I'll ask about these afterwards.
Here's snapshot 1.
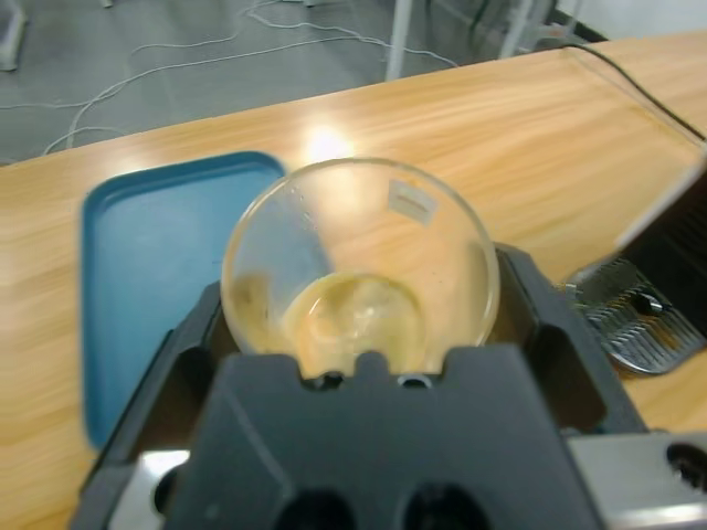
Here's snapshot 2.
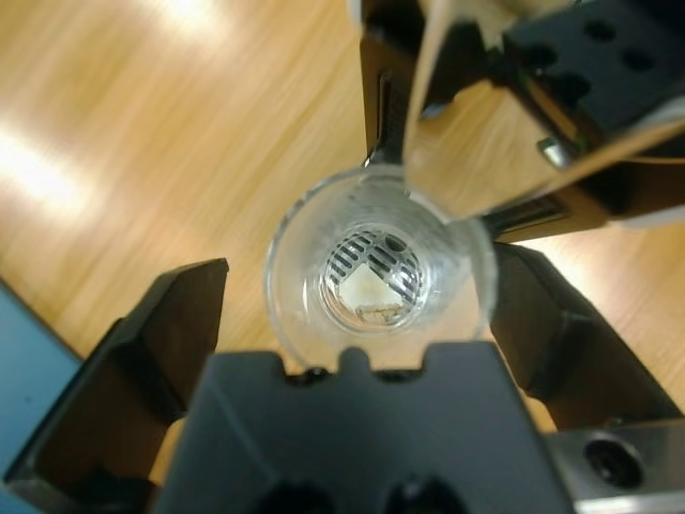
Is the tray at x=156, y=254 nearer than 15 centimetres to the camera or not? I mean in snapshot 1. No
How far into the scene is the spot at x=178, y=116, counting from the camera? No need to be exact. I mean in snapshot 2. That's 20 centimetres.
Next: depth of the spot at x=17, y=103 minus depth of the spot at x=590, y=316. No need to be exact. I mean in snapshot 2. The spot at x=17, y=103 sits 14 centimetres further back.
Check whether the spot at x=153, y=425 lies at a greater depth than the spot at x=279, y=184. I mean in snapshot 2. No
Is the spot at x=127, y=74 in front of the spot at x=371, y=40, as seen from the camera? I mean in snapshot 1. Yes
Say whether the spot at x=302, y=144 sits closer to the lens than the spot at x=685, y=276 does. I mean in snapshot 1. No
